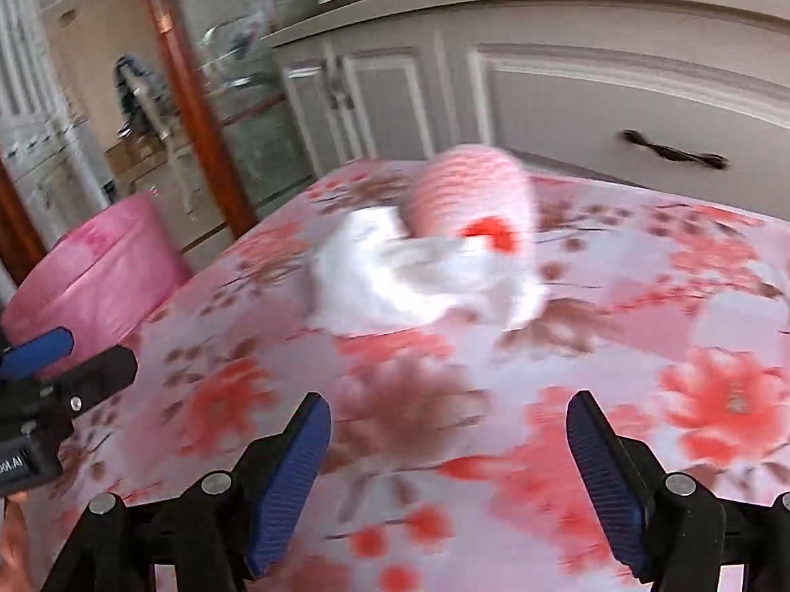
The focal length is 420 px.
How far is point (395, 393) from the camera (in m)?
0.21
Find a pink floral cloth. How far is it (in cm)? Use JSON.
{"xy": [451, 589], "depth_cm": 13.4}
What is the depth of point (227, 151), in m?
1.21
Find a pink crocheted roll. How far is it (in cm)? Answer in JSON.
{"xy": [473, 191], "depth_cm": 23.5}
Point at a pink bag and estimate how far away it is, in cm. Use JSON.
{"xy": [116, 268], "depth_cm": 28.7}
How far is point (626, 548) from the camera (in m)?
0.07
